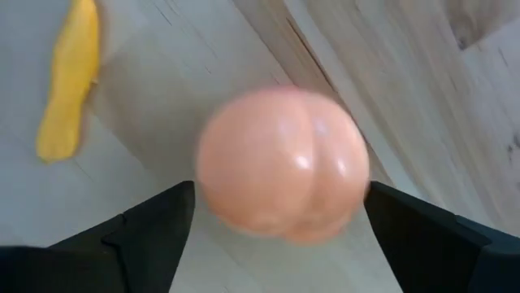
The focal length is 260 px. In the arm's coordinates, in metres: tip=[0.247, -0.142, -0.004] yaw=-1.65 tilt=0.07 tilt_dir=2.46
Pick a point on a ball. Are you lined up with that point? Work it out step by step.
Ball: at (213, 176)
Where the gripper would land: (286, 195)
Offset right in the image: about -0.026 m
Offset up in the image: about 0.016 m
Image right, in the arm's axes = (cos(yaw), sin(yaw)) = (cos(-1.65), sin(-1.65)) = (-0.079, -0.997)
Image up, in the arm's axes = (-sin(yaw), cos(yaw)) = (0.997, -0.079)
Move = offset right * image right + offset up * image up = -0.026 * (-0.079, -0.997) + 0.016 * (0.997, -0.079) = (0.018, 0.025) m
Goal = tip + move = (0.247, -0.142) + (0.018, 0.025) = (0.265, -0.117) m
Distance to move = sqrt(0.018^2 + 0.025^2) = 0.031 m
Lined up (within 0.02 m)? 0.031 >= 0.02, so no
